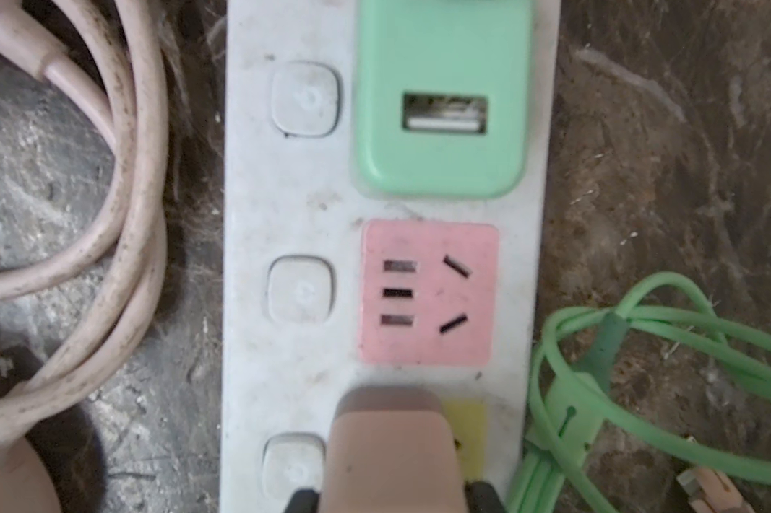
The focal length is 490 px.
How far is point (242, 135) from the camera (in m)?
0.11
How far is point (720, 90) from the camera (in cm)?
15.3
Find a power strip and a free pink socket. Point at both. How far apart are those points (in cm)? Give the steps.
Power strip: pixel (344, 304), depth ~ 11.8 cm
Free pink socket: pixel (425, 262), depth ~ 11.9 cm
Offset in the image plane ~ 2.2 cm
Depth offset = 11.9 - 11.8 = 0.1 cm
Straight-line distance = sqrt(offset in the image plane**2 + depth offset**2) = sqrt(2.2**2 + 0.1**2) = 2.2 cm
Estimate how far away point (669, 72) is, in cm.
15.1
